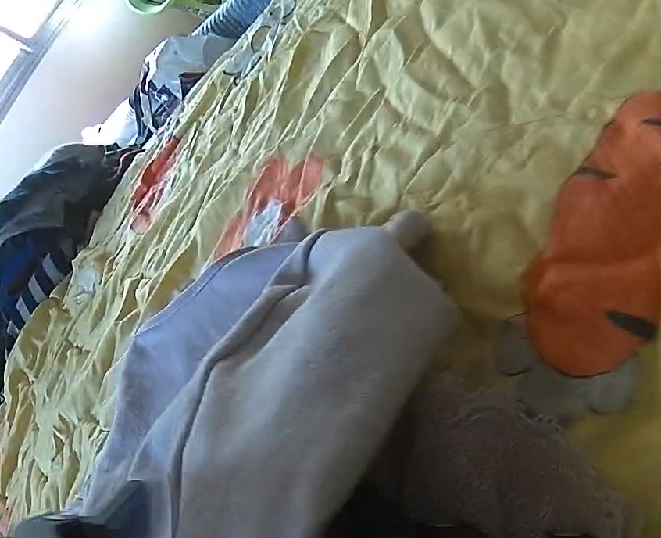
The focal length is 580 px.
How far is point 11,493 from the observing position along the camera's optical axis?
1.622ft

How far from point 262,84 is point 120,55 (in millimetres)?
1991

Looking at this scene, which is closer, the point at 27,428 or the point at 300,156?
the point at 300,156

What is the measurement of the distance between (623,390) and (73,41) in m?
2.387

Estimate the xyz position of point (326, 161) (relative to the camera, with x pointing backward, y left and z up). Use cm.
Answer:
(-28.5, 0.1, 5.3)

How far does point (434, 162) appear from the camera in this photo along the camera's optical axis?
0.699 ft

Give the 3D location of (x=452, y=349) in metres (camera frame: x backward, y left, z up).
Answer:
(-0.159, -0.034, -0.021)

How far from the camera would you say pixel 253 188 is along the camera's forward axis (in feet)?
1.105

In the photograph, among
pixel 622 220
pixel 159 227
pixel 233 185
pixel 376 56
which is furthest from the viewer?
pixel 159 227

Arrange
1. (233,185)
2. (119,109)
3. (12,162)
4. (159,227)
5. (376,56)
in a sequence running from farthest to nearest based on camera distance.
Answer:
(12,162), (119,109), (159,227), (233,185), (376,56)

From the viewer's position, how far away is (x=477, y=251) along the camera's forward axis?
173mm

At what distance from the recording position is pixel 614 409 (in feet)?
0.372

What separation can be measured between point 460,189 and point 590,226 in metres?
0.058

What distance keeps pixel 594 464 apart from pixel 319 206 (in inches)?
7.13

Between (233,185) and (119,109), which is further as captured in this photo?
(119,109)

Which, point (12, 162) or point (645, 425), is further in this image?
point (12, 162)

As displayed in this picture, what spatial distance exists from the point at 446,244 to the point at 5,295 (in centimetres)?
82.8

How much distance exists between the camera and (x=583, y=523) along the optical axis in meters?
0.097

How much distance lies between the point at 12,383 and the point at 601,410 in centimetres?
70.2

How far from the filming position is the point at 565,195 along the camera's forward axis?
15.7cm

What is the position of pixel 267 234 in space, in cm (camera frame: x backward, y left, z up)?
(-29.8, 3.2, 1.8)

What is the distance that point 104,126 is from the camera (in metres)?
1.351

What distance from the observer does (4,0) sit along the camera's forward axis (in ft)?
6.220
